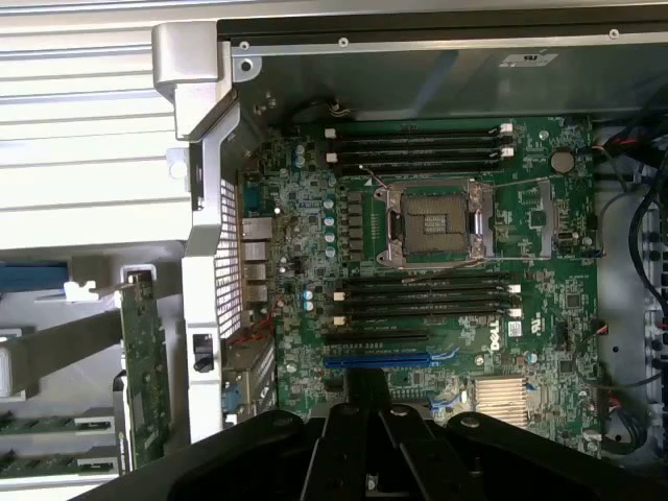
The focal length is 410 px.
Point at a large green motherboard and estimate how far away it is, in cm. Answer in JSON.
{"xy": [432, 253], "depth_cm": 35.4}
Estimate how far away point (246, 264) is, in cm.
33.6
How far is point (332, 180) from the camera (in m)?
0.350
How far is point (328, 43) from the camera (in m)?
0.204
